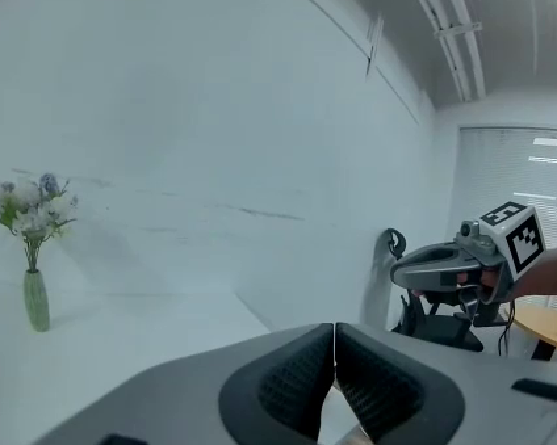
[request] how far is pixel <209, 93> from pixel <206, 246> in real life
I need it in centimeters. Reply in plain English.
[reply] The real-world distance between pixel <206, 246> and pixel <209, 93> is approximately 58.0 cm.
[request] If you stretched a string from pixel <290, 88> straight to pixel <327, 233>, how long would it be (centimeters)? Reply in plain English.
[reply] The real-world distance between pixel <290, 88> and pixel <327, 233> is approximately 79.5 cm.
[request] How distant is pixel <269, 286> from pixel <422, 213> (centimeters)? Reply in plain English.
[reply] Pixel <422, 213> and pixel <269, 286> are 195.4 cm apart.
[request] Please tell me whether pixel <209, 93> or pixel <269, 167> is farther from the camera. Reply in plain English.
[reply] Given pixel <209, 93> and pixel <269, 167>, the farther one from the lens is pixel <269, 167>.
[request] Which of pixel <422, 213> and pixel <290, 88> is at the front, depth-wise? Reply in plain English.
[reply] Measured from the camera, the closer of pixel <422, 213> and pixel <290, 88> is pixel <290, 88>.
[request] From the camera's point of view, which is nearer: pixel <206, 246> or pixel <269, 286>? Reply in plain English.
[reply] In this photo, of pixel <206, 246> and pixel <269, 286>, the one closer to the camera is pixel <206, 246>.
